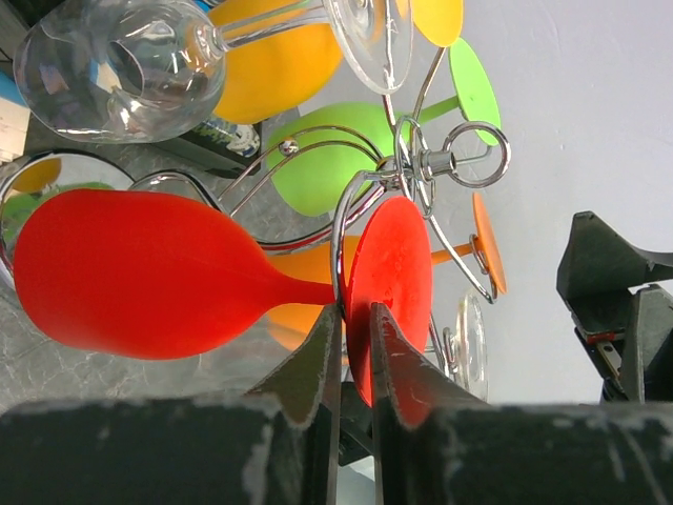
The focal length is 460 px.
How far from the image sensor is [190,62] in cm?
19.8

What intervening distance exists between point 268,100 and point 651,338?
273mm

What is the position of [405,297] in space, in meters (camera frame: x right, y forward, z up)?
(0.025, 0.165, -0.016)

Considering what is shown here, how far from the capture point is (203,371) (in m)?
0.51

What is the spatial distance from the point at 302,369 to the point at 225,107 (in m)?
0.26

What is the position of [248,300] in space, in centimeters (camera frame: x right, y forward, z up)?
(-3.2, 17.0, -1.8)

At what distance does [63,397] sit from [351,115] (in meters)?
0.33

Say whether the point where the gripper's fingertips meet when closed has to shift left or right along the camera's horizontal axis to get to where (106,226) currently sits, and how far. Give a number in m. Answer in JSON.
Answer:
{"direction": "left", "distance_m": 0.097}

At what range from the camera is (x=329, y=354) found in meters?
0.10

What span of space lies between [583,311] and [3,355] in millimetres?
438

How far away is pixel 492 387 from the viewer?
0.79m

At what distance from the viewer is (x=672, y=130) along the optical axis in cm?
53.1

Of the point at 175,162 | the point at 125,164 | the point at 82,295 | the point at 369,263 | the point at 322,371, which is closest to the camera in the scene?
the point at 322,371

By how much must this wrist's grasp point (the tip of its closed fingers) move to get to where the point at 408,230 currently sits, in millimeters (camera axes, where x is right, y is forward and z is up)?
(18, 13, 27)

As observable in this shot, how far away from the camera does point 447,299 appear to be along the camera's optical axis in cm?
76.4

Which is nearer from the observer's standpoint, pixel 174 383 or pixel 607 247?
pixel 607 247

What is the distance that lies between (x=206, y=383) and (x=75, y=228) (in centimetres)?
36.7

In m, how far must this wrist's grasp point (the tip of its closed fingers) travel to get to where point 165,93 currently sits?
0.13

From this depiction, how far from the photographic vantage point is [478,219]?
0.30m

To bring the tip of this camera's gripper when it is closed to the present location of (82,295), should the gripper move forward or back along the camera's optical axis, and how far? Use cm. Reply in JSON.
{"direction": "forward", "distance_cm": 3.0}

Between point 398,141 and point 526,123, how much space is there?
46.9 centimetres

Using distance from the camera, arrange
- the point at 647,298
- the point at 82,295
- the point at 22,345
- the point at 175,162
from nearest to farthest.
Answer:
the point at 82,295 < the point at 647,298 < the point at 22,345 < the point at 175,162

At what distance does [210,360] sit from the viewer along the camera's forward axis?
521 millimetres

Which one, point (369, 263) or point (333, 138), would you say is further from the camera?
point (333, 138)

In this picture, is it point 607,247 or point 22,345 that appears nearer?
point 607,247

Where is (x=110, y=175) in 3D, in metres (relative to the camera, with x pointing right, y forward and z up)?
(-0.201, 0.418, 0.069)

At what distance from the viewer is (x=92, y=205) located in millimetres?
190
